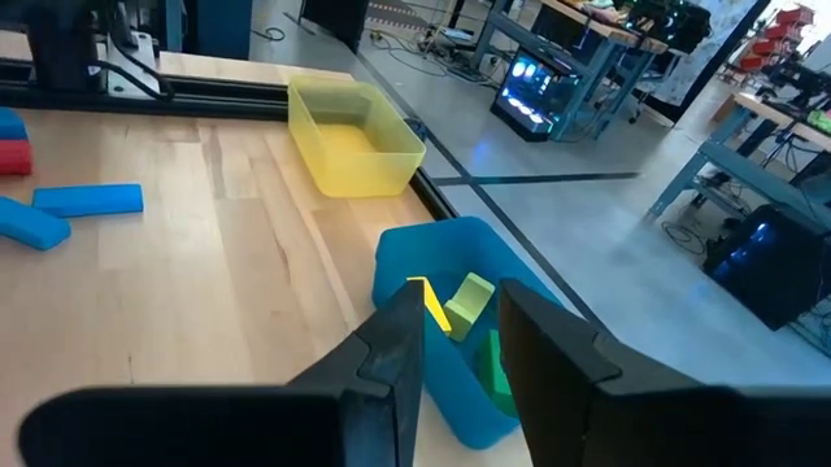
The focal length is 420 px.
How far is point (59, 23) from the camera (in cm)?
40.6
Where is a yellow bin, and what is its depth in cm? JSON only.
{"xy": [377, 166], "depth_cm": 47.6}
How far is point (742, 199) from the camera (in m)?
2.79
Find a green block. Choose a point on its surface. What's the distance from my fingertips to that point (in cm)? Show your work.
Where the fingertips would meet: pixel (455, 303), depth ~ 10.9 cm
Green block: pixel (465, 305), depth ~ 38.0 cm
Forward = object depth - fingertip depth = 38.0 - 10.9 = 27.1 cm
Right of the fingertips ~ 3.5 cm
Down from the fingertips ~ 4.8 cm
Distance = sqrt(forward**2 + right**2 + down**2) = sqrt(27.1**2 + 3.5**2 + 4.8**2) = 27.7 cm
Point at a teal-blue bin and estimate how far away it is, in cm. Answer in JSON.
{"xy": [448, 248], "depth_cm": 42.4}
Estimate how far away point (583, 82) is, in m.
2.95
